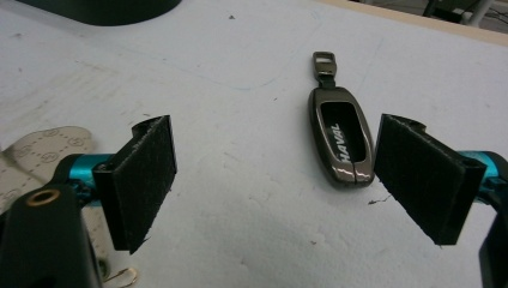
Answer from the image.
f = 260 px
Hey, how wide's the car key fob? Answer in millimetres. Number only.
38

